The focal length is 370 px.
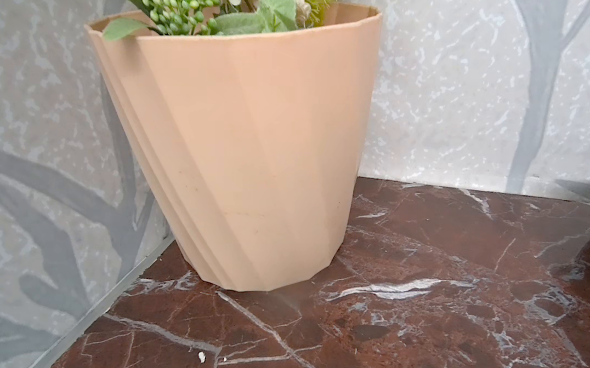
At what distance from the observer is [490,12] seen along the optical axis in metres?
0.398

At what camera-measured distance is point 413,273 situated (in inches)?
12.18

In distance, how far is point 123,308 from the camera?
0.294 metres

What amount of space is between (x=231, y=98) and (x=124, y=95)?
0.228 feet

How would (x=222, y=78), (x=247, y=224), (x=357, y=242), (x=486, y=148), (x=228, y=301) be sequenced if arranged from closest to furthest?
(x=222, y=78)
(x=247, y=224)
(x=228, y=301)
(x=357, y=242)
(x=486, y=148)

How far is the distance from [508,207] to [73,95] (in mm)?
440

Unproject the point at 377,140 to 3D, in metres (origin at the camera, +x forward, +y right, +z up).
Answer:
(0.490, 0.109, 0.050)

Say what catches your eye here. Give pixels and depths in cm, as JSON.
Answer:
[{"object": "peach ribbed flower pot", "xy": [241, 149], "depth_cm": 22.3}]

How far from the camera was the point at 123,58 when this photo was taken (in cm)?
21.3

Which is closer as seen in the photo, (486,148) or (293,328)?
(293,328)

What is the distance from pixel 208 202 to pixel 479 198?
1.027ft

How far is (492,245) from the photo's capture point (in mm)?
337

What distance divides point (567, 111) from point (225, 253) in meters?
0.395

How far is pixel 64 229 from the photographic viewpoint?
33.8cm

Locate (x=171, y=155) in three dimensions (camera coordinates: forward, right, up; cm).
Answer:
(23.4, -7.5, 1.5)

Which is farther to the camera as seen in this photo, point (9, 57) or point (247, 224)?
point (9, 57)

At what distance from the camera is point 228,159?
0.227 meters

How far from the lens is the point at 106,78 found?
23.9 cm
